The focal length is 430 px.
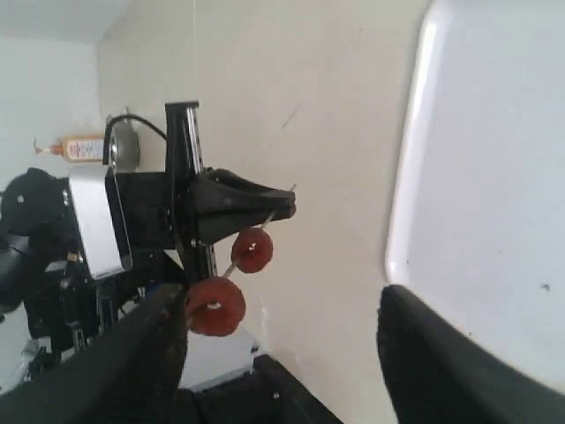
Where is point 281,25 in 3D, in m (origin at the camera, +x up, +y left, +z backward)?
(0.226, 0.000, -0.582)

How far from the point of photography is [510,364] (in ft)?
1.076

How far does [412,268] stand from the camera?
407 millimetres

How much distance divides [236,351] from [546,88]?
1.370m

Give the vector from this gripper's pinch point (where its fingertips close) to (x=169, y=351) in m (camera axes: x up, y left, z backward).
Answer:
(-0.005, 0.026, 0.016)

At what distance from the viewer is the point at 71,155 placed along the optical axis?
4.919ft

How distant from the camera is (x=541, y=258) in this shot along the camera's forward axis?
0.995ft

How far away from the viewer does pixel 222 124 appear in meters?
0.778

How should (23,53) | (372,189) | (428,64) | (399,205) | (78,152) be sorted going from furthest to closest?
(23,53) → (78,152) → (372,189) → (399,205) → (428,64)

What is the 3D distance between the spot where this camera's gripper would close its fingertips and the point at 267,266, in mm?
551

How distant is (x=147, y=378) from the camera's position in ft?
0.298

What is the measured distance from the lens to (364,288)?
47.2 cm

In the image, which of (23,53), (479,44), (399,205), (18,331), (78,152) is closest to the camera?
(479,44)

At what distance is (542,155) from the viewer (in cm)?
29.6

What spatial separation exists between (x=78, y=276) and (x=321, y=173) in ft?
2.859

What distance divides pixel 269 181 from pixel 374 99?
24.5cm

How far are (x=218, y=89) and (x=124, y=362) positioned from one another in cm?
74.2

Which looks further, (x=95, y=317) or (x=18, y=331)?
(x=18, y=331)

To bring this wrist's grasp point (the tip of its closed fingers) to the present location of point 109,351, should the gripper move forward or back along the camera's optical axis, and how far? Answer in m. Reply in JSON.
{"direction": "back", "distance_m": 0.038}

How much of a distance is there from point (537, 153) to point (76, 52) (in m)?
2.083

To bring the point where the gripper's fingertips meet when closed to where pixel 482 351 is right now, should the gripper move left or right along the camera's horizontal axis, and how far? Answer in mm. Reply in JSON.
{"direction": "right", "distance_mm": 39}

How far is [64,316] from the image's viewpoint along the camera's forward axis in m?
1.128

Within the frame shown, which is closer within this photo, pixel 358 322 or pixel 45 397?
pixel 45 397

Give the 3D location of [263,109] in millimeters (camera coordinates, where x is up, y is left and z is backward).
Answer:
(126, 26, -642)

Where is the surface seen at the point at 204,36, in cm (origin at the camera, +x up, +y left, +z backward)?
(29.8, 14.4, -82.2)

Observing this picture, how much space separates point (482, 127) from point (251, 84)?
0.409 meters

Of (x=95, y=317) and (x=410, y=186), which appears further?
(x=95, y=317)
